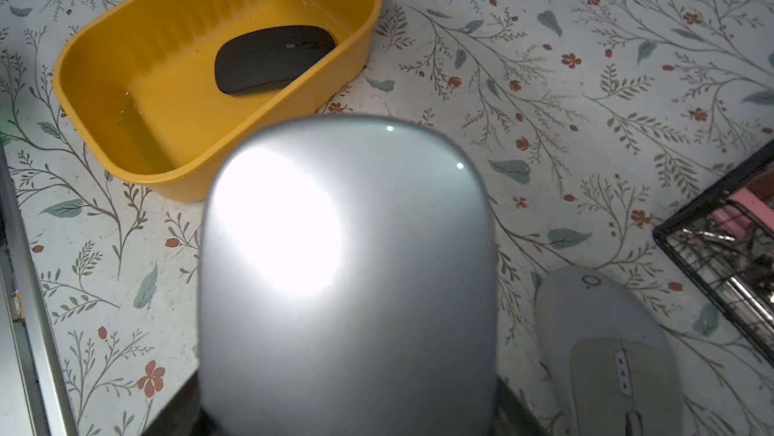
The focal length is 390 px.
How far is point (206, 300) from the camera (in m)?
0.069
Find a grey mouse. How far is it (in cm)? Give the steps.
Pixel: (349, 299)
Opposite edges: (198, 317), (496, 317)
Size in pixels = 496 - 198 = 298 px
Real size: about 5.3 cm
Depth = focal length * real size / size in pixels = 390 * 5.3 / 298 = 6.9 cm
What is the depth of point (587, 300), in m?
0.241
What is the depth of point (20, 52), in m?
0.389
